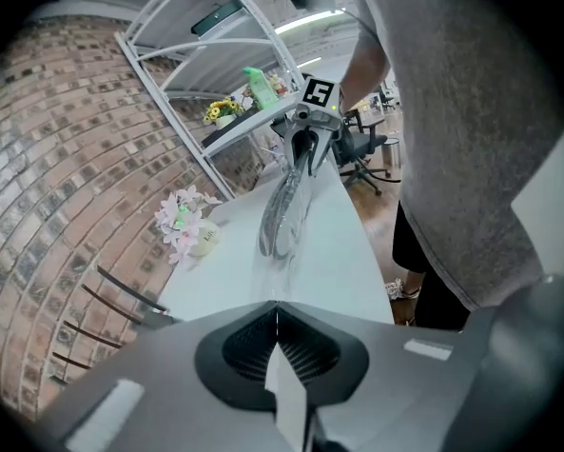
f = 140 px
<question>If I'm looking through this camera, how far away is pixel (322, 209)?
[1] 479 millimetres
[2] 329 millimetres
[3] 697 millimetres
[4] 226 millimetres</question>
<answer>[2] 329 millimetres</answer>
<question>Give the 3D distance separating pixel (181, 300) and pixel (319, 239).
[1] 155 millimetres
[2] 610 millimetres
[3] 386 millimetres
[4] 244 millimetres</question>
<answer>[3] 386 millimetres</answer>
<question>Estimate the distance from the camera to pixel (319, 239).
[1] 272 millimetres
[2] 145 millimetres</question>
<answer>[1] 272 millimetres</answer>
<question>Work out how far pixel (297, 164) is from the camera's viewpoint.
[1] 858 millimetres
[2] 585 millimetres
[3] 272 millimetres
[4] 399 millimetres</question>
<answer>[3] 272 millimetres</answer>
<question>what depth is pixel (326, 191) at
[1] 179 millimetres
[2] 86 millimetres
[3] 41 millimetres
[4] 375 millimetres</question>
<answer>[4] 375 millimetres</answer>
<question>please estimate depth for pixel (254, 288)
[1] 151 millimetres
[2] 251 millimetres</question>
<answer>[2] 251 millimetres</answer>
